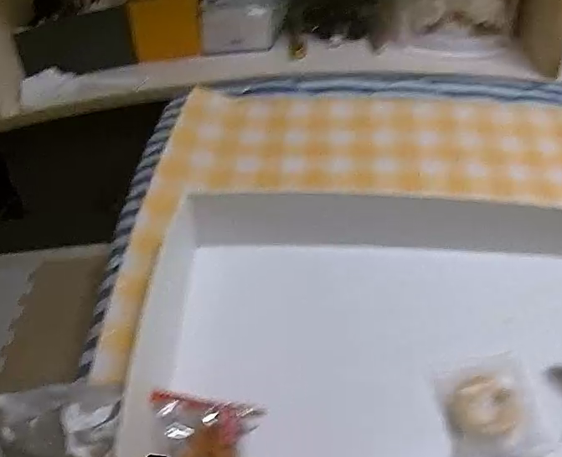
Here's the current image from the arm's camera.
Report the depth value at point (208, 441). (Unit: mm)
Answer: 279 mm.
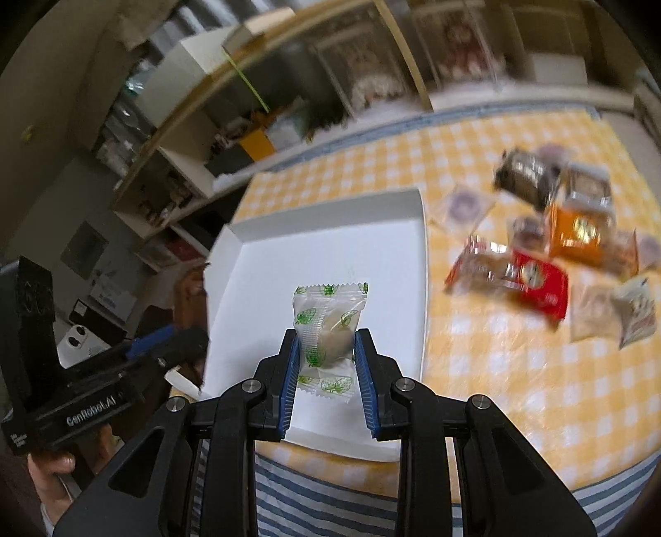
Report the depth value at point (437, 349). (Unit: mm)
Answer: 216 mm.
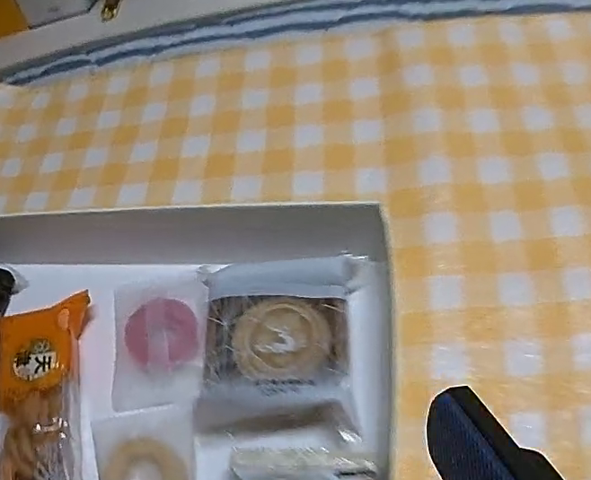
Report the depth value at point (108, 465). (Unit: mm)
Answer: 250 mm.
